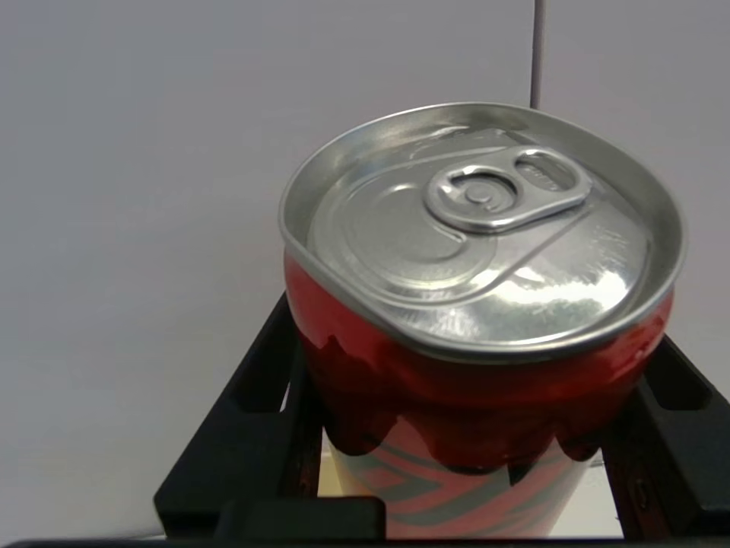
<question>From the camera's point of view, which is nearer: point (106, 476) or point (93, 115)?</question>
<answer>point (93, 115)</answer>
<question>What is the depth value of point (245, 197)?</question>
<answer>approx. 23.0 cm</answer>
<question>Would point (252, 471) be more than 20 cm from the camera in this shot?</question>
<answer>no</answer>
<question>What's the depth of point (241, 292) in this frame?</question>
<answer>approx. 25.8 cm</answer>
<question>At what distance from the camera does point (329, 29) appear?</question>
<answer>approx. 19.3 cm</answer>
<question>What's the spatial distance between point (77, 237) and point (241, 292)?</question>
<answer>approx. 7.7 cm</answer>
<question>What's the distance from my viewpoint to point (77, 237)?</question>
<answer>approx. 23.7 cm</answer>
